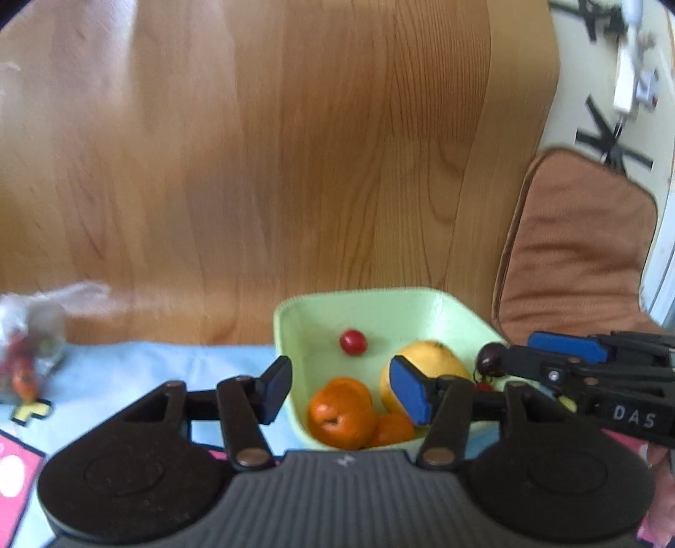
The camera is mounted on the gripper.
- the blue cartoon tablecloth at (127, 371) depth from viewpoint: 0.23 meters
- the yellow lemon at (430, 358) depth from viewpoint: 0.20 meters
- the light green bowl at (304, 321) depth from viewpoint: 0.28 meters
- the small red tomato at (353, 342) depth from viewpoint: 0.28 meters
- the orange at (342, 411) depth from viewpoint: 0.17 meters
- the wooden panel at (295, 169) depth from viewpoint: 0.26 meters
